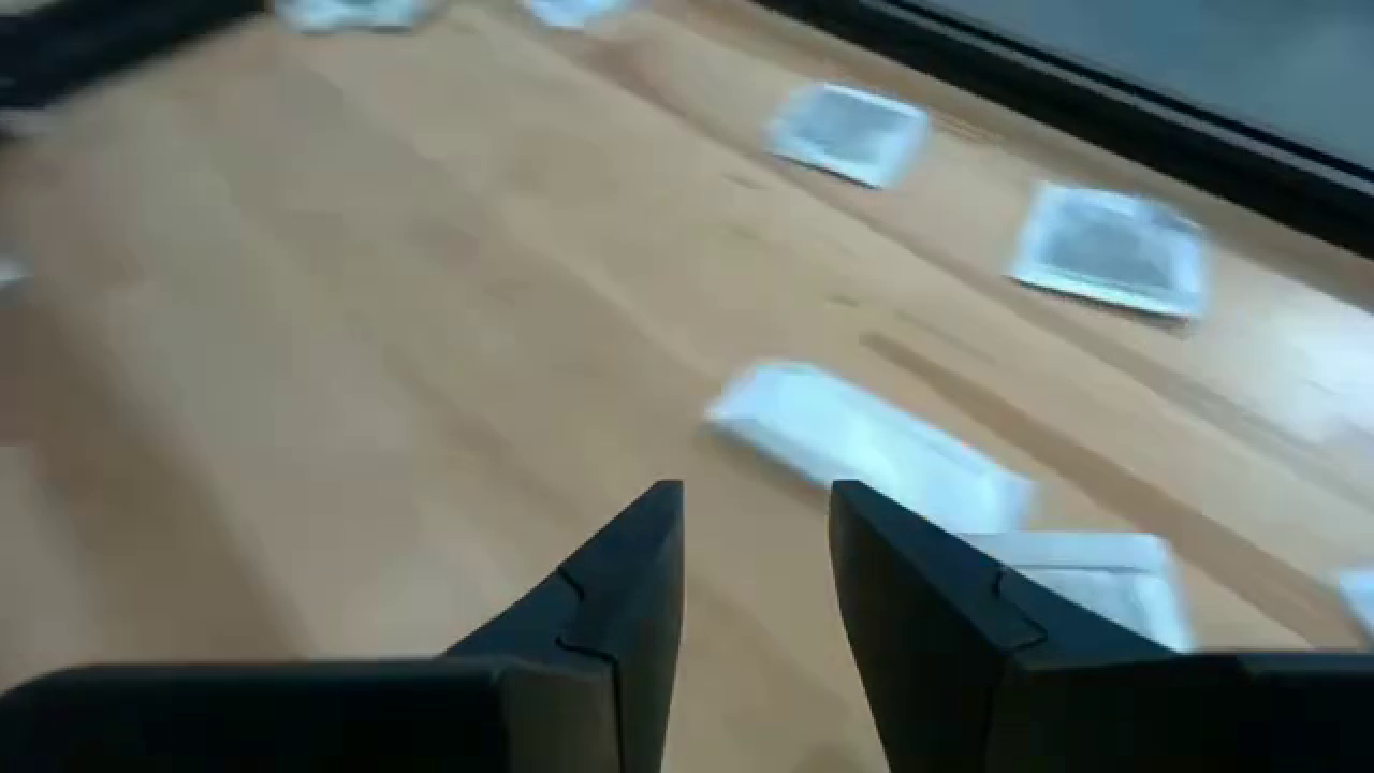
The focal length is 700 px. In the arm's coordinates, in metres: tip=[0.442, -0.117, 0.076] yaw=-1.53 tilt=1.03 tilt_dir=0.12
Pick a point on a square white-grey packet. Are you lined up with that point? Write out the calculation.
Square white-grey packet: at (795, 411)
Spot straight below the gripper: (790, 658)
Gap right in the picture ~ 0.008 m
Gap up in the picture ~ 0.070 m
Picture right, in the arm's axes = (cos(yaw), sin(yaw)) = (cos(-1.53), sin(-1.53)) = (0.041, -0.999)
Picture up, in the arm's axes = (-sin(yaw), cos(yaw)) = (0.999, 0.041)
Move = gap right * picture right + gap up * picture up = 0.008 * (0.041, -0.999) + 0.070 * (0.999, 0.041) = (0.070, -0.005) m
Goal = tip + move = (0.442, -0.117) + (0.070, -0.005) = (0.512, -0.122) m
Length of the move = sqrt(0.070**2 + (-0.005)**2) = 0.070 m
Lined up (within 0.02 m)? 0.070 >= 0.02, so no
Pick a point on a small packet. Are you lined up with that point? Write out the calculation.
Small packet: at (851, 132)
Spot straight below the gripper: (790, 658)
Gap right in the picture ~ 0.042 m
Gap up in the picture ~ 0.205 m
Picture right, in the arm's axes = (cos(yaw), sin(yaw)) = (cos(-1.53), sin(-1.53)) = (0.041, -0.999)
Picture up, in the arm's axes = (-sin(yaw), cos(yaw)) = (0.999, 0.041)
Move = gap right * picture right + gap up * picture up = 0.042 * (0.041, -0.999) + 0.205 * (0.999, 0.041) = (0.207, -0.034) m
Goal = tip + move = (0.442, -0.117) + (0.207, -0.034) = (0.649, -0.151) m
Length of the move = sqrt(0.207**2 + (-0.034)**2) = 0.210 m
Lined up (within 0.02 m)? 0.210 >= 0.02, so no
